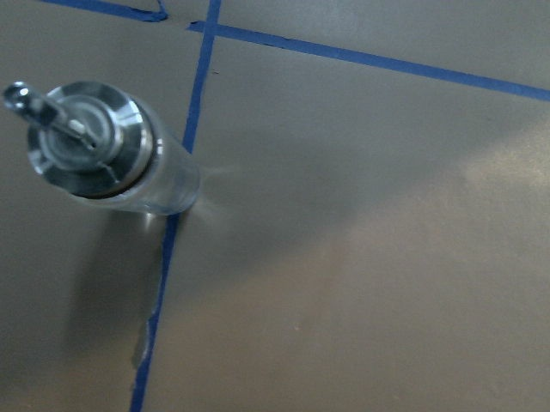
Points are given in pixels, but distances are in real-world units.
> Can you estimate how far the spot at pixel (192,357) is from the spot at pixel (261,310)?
Looks like 7.0 centimeters.
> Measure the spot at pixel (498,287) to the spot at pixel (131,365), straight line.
They're about 32.9 centimeters apart.
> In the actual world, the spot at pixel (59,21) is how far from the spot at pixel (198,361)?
I'd say 31.2 centimeters.
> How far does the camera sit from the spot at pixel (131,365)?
The spot at pixel (131,365) sits about 33.0 centimeters away.
